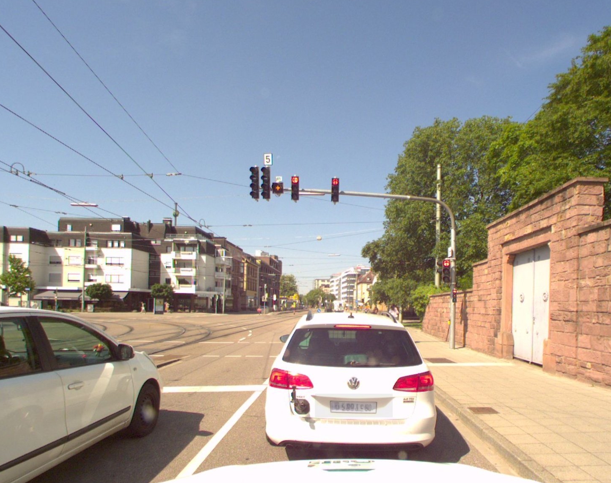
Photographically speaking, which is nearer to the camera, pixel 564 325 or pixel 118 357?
pixel 118 357

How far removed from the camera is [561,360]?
7745mm

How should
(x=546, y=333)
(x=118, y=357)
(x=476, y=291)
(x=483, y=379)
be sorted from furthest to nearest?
(x=476, y=291), (x=546, y=333), (x=483, y=379), (x=118, y=357)

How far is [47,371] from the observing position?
3.31 m

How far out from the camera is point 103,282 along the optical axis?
222 ft

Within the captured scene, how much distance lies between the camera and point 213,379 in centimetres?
813

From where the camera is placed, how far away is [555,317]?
8.12 meters

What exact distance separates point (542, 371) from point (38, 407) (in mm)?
9023

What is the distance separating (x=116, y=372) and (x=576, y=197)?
8.32m

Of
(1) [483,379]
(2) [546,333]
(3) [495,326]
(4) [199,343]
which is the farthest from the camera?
(4) [199,343]

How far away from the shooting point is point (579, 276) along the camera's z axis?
7.49 meters

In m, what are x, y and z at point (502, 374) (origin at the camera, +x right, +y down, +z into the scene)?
(4.14, 2.71, 7.98)

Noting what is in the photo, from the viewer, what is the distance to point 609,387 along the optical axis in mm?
6247

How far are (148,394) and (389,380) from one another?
10.0 ft

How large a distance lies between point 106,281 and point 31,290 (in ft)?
40.1

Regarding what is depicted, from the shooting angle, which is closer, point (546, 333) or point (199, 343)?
point (546, 333)

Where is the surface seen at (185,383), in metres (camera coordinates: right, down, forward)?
(-2.33, 2.76, 7.95)

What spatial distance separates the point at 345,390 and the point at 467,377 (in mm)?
5197

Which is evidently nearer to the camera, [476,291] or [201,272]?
[476,291]

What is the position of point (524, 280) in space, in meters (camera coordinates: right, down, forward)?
(5.80, 1.01, 10.34)

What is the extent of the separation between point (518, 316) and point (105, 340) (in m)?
10.0

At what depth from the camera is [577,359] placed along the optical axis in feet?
23.8

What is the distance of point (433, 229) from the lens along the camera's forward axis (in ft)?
88.7
